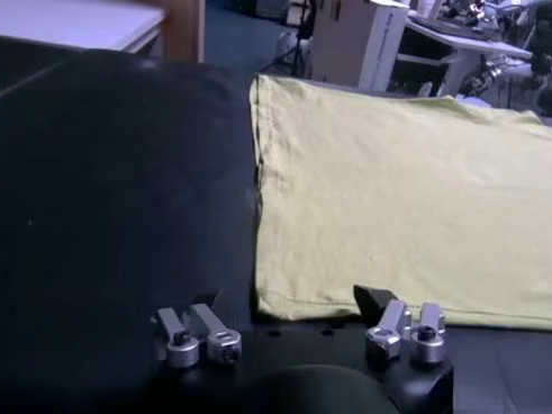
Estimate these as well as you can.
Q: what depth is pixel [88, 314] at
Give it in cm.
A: 21.3
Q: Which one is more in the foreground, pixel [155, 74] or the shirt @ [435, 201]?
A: shirt @ [435, 201]
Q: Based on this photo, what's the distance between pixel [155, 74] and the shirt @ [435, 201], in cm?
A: 43.4
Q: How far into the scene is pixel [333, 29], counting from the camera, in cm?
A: 152.8
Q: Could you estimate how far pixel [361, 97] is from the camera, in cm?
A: 60.8
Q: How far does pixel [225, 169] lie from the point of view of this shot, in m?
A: 0.366
